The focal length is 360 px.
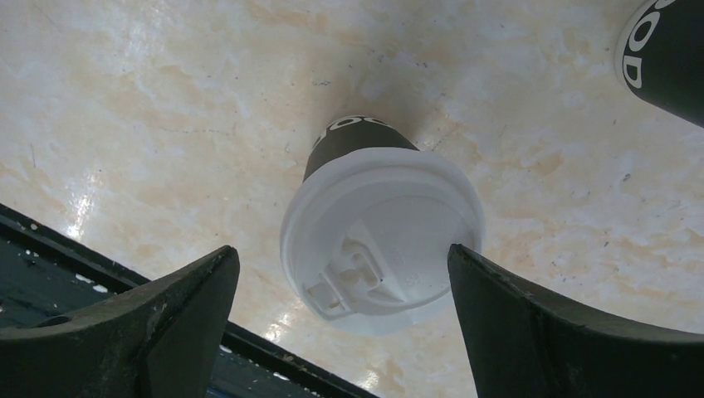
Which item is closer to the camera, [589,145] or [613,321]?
[613,321]

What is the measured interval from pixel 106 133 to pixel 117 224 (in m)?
0.078

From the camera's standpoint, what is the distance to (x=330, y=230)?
14.1 centimetres

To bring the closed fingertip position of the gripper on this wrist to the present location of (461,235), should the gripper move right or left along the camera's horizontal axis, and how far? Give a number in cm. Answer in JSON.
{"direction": "right", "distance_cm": 4.9}

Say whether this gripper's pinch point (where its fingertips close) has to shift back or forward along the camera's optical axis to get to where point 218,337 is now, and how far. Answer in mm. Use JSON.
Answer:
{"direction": "back", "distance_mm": 23}

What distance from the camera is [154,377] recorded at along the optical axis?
83mm

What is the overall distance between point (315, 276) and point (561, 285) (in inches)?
9.67

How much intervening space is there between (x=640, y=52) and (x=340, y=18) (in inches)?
6.62

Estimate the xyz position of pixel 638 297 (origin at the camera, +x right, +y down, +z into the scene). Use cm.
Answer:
(24.3, 8.1, 30.0)

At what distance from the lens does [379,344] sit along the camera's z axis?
1.111ft

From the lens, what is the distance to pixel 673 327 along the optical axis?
313mm

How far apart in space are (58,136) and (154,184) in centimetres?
7.3

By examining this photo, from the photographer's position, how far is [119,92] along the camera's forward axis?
0.796 feet

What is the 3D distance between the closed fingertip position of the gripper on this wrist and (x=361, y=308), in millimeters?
28

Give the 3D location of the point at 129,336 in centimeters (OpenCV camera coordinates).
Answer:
(-4.7, 2.8, 7.4)

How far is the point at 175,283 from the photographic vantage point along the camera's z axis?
98 mm

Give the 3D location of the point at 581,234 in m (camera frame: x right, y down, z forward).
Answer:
(0.177, 0.025, 0.276)

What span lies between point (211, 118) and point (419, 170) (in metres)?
0.171

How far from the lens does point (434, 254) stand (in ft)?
0.484

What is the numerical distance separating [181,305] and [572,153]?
0.257m

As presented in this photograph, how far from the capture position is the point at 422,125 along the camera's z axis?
0.798ft

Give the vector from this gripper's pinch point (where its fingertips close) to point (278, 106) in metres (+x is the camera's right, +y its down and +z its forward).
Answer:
(-0.046, -0.085, 0.093)

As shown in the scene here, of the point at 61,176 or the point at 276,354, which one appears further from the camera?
the point at 276,354

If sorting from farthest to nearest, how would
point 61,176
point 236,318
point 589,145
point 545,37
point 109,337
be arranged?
point 236,318 → point 61,176 → point 589,145 → point 545,37 → point 109,337

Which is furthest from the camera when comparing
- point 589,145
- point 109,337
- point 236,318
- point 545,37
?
point 236,318

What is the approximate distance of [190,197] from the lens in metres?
0.277

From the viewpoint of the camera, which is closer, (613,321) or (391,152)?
(613,321)
